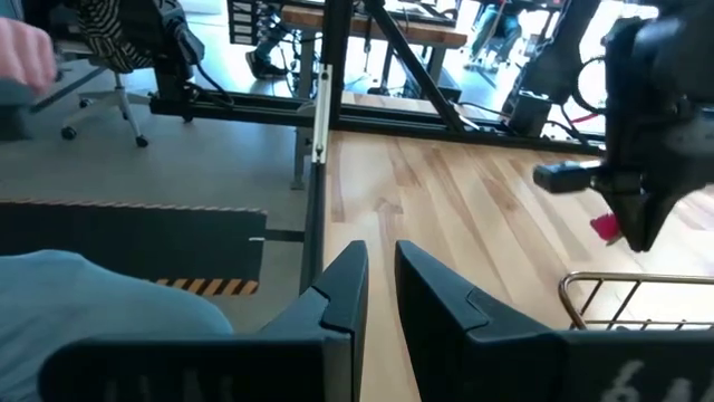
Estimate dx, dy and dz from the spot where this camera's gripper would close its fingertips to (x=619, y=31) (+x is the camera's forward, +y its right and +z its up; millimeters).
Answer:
(191, 210, 156)

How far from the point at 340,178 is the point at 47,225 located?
1602 millimetres

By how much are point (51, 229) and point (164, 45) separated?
140.8 cm

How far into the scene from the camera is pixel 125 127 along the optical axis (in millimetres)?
2188

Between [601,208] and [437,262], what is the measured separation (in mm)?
545

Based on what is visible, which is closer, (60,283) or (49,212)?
(60,283)

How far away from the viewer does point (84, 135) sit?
206.3cm

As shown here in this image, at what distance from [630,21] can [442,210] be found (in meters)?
0.258

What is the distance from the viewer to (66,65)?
281.9 centimetres

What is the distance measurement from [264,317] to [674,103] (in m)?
1.247

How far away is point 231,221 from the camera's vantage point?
1.643 metres

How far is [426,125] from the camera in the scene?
627 mm

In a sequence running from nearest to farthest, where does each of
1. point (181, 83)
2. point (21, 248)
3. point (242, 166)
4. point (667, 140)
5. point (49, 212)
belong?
point (667, 140) < point (181, 83) < point (21, 248) < point (49, 212) < point (242, 166)

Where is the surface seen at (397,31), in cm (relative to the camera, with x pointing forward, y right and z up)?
(52.6, 6.2, 24.0)

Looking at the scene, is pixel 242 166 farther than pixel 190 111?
Yes

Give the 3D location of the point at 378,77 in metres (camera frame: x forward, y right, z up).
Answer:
(2.667, 0.176, 0.880)

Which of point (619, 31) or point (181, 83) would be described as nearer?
point (619, 31)

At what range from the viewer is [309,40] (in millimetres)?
1493

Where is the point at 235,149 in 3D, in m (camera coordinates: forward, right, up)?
(2.152, -0.699, 0.289)

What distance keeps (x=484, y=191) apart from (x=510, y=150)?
16.9 centimetres

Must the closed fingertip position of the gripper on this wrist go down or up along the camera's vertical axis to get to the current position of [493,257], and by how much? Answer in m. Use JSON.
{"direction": "down", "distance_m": 0.047}

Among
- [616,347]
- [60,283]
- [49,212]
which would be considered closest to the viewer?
[616,347]

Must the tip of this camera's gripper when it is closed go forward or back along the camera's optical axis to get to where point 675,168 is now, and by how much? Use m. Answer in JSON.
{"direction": "forward", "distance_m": 0.181}

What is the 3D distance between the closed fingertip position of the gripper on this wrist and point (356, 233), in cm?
29.6

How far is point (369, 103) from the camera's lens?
707 mm

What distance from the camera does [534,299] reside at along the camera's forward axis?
36.1 centimetres

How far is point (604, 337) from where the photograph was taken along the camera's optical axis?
0.036 m
